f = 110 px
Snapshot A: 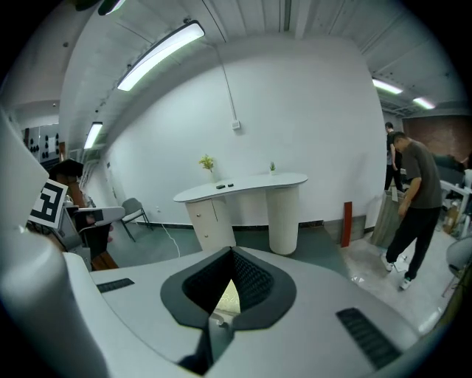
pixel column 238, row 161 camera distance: 121.6 centimetres
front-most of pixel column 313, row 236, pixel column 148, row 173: pixel column 313, row 236
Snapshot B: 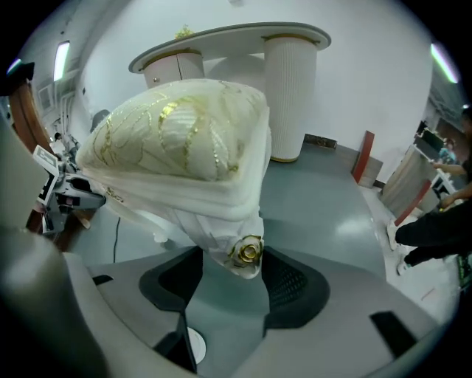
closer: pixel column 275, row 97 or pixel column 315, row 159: pixel column 275, row 97
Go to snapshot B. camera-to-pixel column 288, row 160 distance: 68.5 centimetres
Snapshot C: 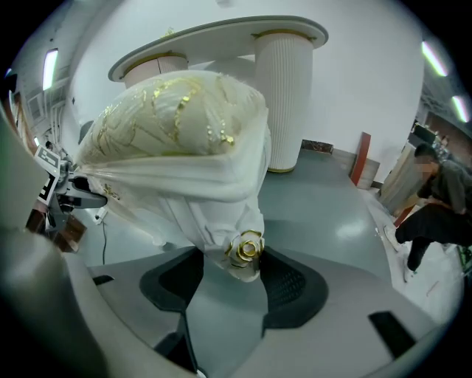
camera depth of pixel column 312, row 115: 72.0 centimetres
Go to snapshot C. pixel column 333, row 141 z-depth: 79.0 centimetres
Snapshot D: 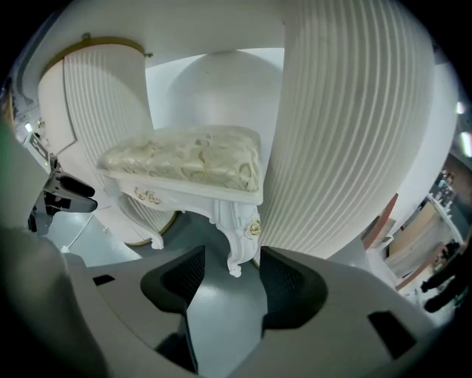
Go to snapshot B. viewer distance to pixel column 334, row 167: 66.5 centimetres
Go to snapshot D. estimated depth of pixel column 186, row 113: 50.6 centimetres
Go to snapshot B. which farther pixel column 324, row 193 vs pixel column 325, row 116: pixel column 325, row 116
